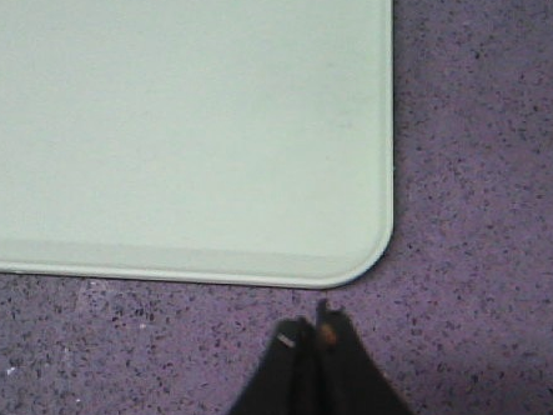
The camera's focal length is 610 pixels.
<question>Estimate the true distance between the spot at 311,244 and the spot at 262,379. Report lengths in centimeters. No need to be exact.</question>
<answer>About 19 cm</answer>
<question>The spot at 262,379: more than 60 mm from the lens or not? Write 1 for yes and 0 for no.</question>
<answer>1</answer>
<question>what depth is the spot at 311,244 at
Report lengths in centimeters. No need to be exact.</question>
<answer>About 28 cm</answer>
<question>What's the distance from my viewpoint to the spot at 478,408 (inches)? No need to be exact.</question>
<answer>About 10 in</answer>
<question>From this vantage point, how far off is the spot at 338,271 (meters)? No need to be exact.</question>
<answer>About 0.27 m</answer>
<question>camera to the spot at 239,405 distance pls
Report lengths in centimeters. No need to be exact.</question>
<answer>About 8 cm</answer>
